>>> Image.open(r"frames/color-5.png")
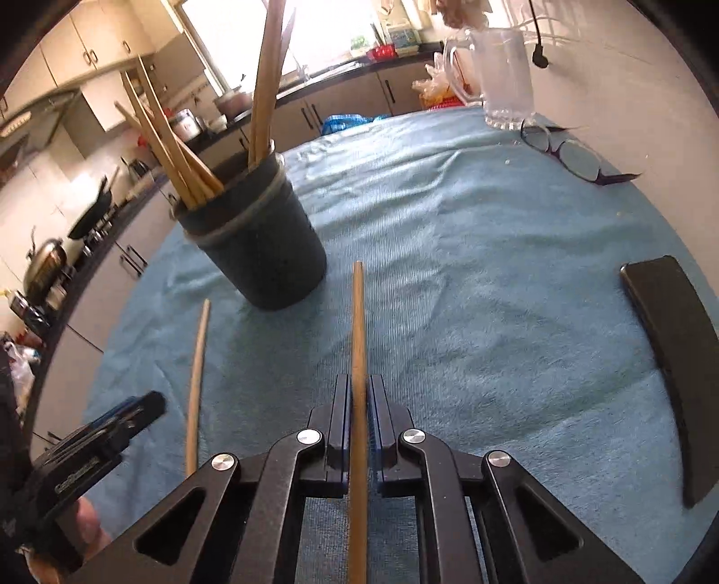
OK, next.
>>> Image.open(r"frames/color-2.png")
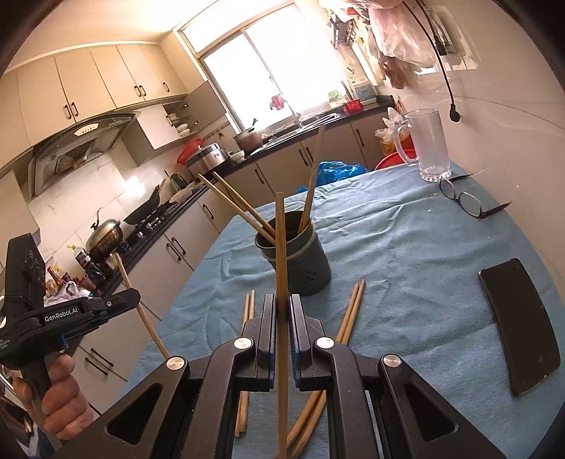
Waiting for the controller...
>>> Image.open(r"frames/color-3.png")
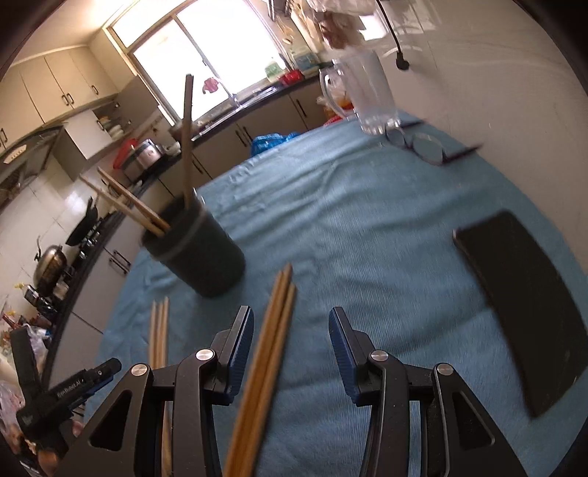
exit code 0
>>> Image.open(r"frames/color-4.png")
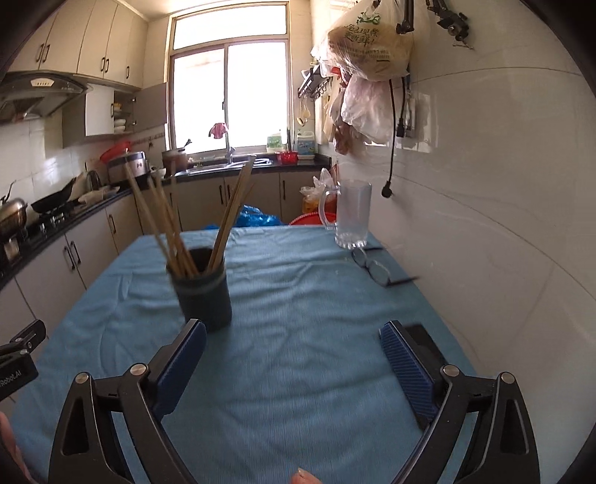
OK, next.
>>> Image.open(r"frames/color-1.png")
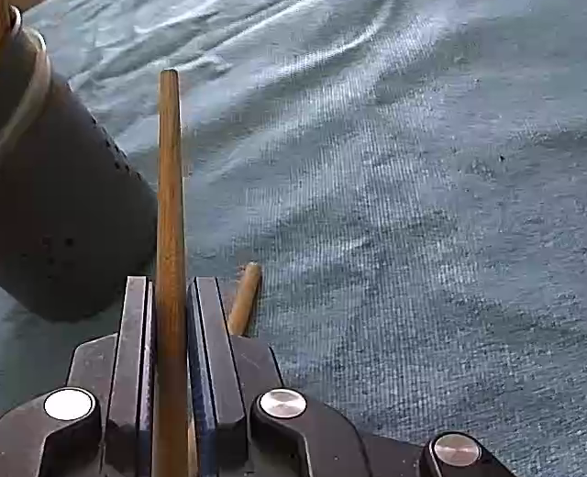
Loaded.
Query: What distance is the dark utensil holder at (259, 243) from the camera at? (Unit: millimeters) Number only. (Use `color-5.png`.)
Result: 156
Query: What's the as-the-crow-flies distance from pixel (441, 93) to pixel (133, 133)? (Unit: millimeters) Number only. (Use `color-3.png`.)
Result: 2327
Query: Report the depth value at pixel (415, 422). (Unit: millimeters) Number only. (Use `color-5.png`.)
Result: 124
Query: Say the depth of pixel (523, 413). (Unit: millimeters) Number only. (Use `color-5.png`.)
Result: 106
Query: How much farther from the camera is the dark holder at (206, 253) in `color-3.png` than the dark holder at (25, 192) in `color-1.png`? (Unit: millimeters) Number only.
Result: 47
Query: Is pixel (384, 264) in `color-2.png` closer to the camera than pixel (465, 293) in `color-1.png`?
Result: No
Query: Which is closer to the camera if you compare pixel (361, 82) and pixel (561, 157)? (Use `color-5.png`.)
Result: pixel (561, 157)
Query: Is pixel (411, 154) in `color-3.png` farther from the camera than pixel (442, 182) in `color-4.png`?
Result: No
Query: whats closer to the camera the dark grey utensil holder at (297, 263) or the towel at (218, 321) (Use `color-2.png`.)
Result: dark grey utensil holder
